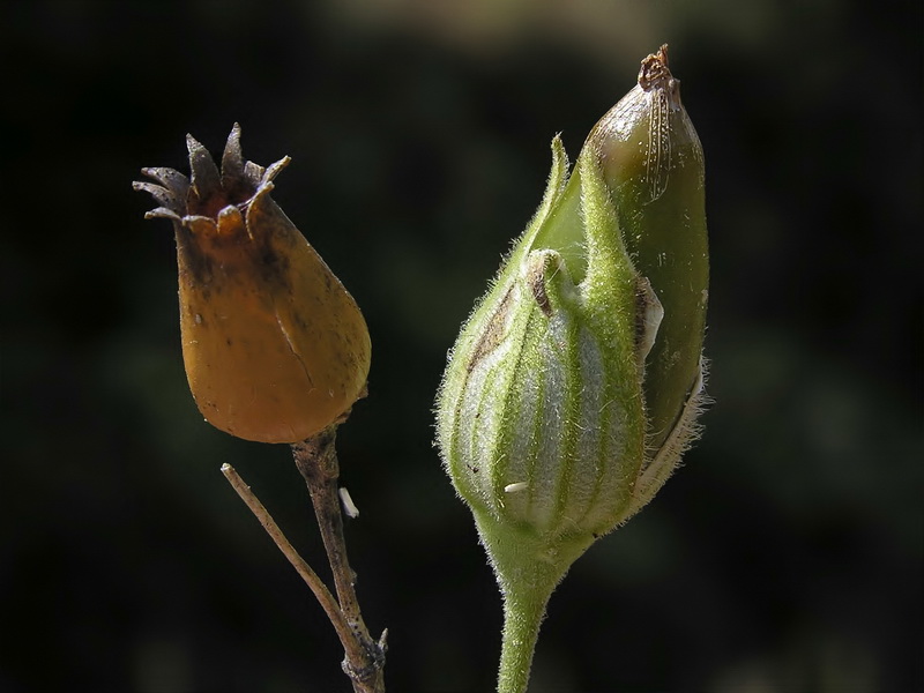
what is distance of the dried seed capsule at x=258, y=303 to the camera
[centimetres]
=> Roughly 8.6 centimetres from the viewpoint.
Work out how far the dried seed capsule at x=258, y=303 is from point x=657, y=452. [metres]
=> roughly 0.023 metres
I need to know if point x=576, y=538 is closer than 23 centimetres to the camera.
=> Yep
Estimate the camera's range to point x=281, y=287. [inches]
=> The camera is 3.4 inches from point x=281, y=287.
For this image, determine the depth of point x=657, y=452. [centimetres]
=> Depth: 9.4 centimetres.
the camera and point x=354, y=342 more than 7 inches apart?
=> Nope
